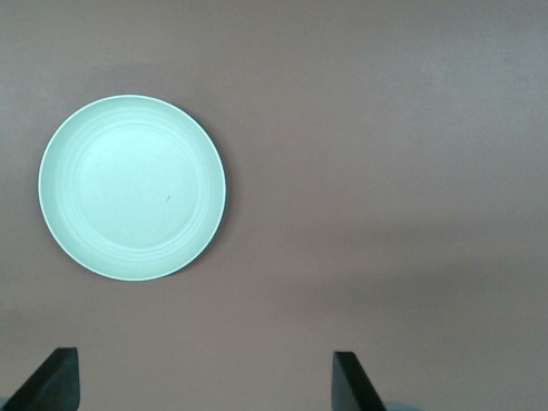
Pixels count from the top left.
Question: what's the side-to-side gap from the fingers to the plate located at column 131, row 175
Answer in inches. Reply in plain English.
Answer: Measured sideways from the fingers, the position of the plate is 4.6 inches to the left.

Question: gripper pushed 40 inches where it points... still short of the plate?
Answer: no

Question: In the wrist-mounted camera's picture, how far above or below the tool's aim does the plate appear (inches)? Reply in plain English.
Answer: In the end effector frame, the vertical misalignment between the approach axis and the plate is 1.9 inches up.

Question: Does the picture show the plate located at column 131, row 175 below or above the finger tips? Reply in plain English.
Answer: In the picture, the plate located at column 131, row 175 is above the finger tips.

